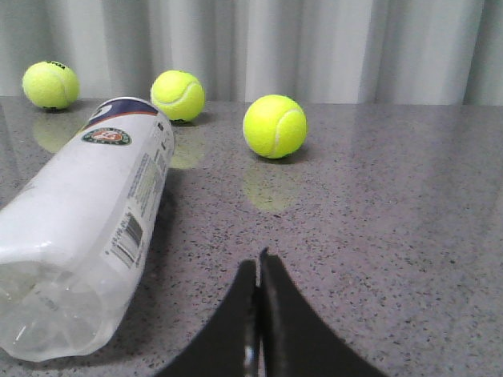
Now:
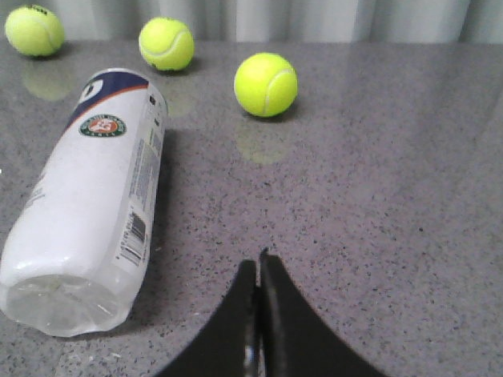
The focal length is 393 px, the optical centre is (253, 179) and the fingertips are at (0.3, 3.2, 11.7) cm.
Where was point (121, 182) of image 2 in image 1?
[120, 183]
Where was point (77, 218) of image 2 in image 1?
[66, 206]
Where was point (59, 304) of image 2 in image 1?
[32, 312]
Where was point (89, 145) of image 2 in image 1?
[90, 148]
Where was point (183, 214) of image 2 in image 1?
[184, 242]
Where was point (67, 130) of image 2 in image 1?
[70, 140]
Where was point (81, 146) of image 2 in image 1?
[81, 149]
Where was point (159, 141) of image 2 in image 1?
[164, 164]
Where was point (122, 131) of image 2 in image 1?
[126, 142]
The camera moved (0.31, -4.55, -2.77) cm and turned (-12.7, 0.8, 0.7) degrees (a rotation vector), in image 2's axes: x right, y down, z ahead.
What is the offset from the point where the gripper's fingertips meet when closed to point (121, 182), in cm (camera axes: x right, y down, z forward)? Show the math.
Match in image 1: (120, 183)
Lens distortion: small
Without the rotation = (120, 183) rotated by (12.7, -0.8, -0.7) degrees = (110, 96)
Parallax in y = 96 - 182 = -86 px
Pixels from centre = 96 - 179 = -83 px
Depth = (focal length * move down - pixels from centre * move ahead) / parallax = (393 * (-4.55) - (-83) * (-2.77)) / (-86) = (-1788.15 - 229.91) / (-86) = -2018.06 / (-86) = 23.5 cm
Right of the camera = (x - centre x) * depth / focal length = (121 - 253) * 23.5 / 393 = -7.9 cm
Down from the camera = (y - centre y) * depth / focal length = (182 - 179) * 23.5 / 393 = 0.2 cm
From the fingertips = (right, down, depth) - fingertips = (-7.9, 0.2, 23.5) - (0.3, 3.2, 11.7) = (-8.2, -3.0, 11.8) cm
Would the fingertips close on that exact spot? no
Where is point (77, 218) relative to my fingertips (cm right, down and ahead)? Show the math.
Match in image 1: (66, 206)
Lens distortion: small
Without the rotation = (66, 206) rotated by (12.7, -0.8, -0.7) degrees = (57, 121)
Parallax in y = 121 - 218 = -97 px
Pixels from centre = 121 - 179 = -58 px
Depth = (focal length * move down - pixels from centre * move ahead) / parallax = (393 * (-4.55) - (-58) * (-2.77)) / (-97) = (-1788.15 - 160.66) / (-97) = -1948.81 / (-97) = 20.1 cm
Right of the camera = (x - centre x) * depth / focal length = (77 - 253) * 20.1 / 393 = -9.0 cm
Down from the camera = (y - centre y) * depth / focal length = (218 - 179) * 20.1 / 393 = 2.0 cm
From the fingertips = (right, down, depth) - fingertips = (-9.0, 2.0, 20.1) - (0.3, 3.2, 11.7) = (-9.3, -1.2, 8.4) cm
Would the fingertips close on that exact spot? no
